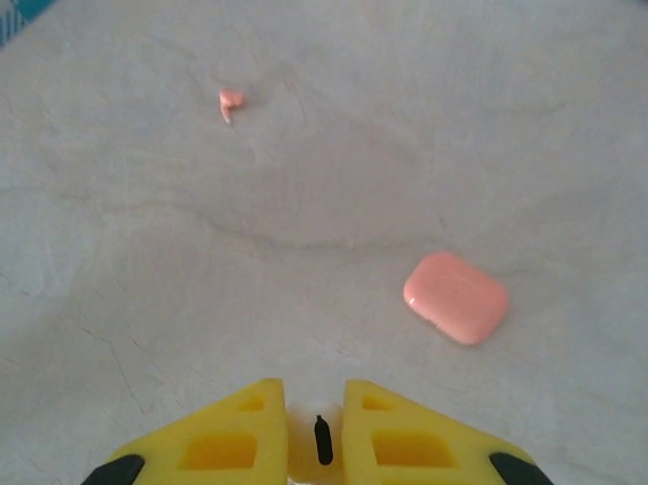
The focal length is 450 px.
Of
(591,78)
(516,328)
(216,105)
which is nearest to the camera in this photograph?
(516,328)

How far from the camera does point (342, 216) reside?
338 millimetres

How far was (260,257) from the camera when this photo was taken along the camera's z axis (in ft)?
1.10

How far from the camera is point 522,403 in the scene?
0.888 feet

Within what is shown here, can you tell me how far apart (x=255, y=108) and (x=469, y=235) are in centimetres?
21.2

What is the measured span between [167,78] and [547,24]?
0.34m

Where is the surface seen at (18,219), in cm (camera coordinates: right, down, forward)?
(-27.1, -2.1, 38.7)

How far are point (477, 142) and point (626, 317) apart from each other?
0.507ft

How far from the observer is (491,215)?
1.052 ft

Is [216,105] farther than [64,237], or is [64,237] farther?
[216,105]

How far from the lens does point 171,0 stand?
0.47 meters

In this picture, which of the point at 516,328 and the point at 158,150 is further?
the point at 158,150

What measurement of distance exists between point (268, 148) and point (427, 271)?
0.17 meters

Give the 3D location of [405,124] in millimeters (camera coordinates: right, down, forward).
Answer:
(66, -95, 363)

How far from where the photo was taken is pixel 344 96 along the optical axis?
1.260 feet

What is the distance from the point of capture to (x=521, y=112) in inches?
13.79

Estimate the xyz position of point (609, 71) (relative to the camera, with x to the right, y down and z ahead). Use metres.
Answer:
(0.222, -0.133, 0.353)

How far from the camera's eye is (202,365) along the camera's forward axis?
309mm

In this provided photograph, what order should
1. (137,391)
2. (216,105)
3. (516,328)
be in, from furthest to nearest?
1. (216,105)
2. (137,391)
3. (516,328)

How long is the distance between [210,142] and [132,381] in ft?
0.67

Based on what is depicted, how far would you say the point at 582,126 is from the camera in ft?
1.11

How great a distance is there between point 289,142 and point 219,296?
0.14 meters

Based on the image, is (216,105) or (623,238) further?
(216,105)
